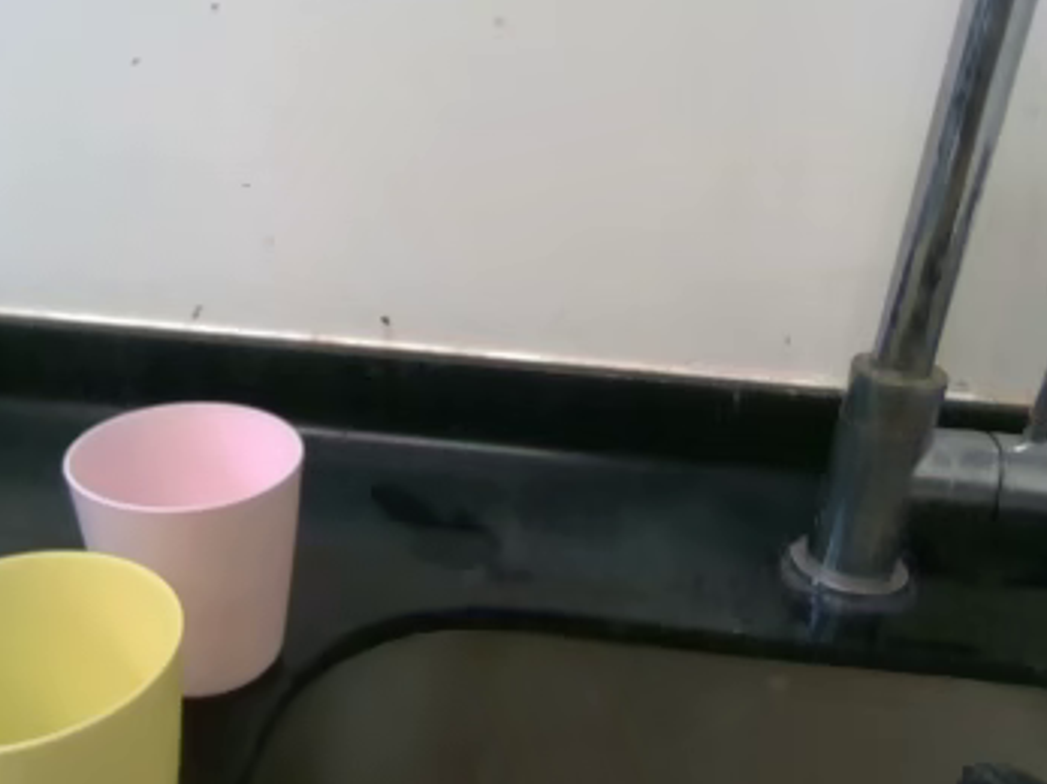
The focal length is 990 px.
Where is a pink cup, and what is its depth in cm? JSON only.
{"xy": [182, 468], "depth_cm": 36.2}
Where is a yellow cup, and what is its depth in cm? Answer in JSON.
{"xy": [28, 646], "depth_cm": 28.0}
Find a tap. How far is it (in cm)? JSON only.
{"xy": [906, 462], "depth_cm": 38.6}
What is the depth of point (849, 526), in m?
0.404
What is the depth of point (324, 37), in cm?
45.7
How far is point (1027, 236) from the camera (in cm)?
46.0
